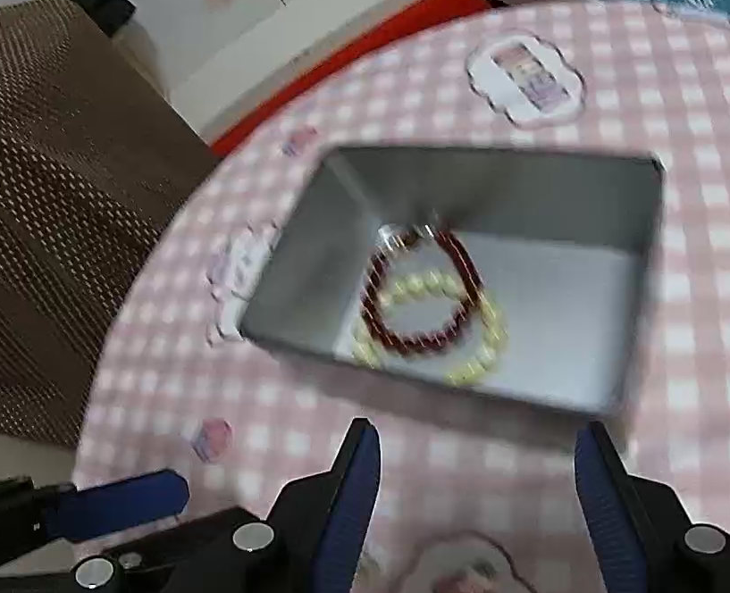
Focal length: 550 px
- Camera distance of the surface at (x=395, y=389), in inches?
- Roughly 7.7 inches.
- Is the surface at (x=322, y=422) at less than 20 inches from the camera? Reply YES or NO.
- YES.
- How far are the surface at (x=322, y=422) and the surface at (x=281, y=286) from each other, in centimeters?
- Just about 6.9 centimeters.
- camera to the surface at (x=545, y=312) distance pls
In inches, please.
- I'd say 8.9 inches.
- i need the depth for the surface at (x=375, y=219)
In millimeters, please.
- 275 millimeters.
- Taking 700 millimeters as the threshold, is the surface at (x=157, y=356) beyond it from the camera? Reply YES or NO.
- NO.
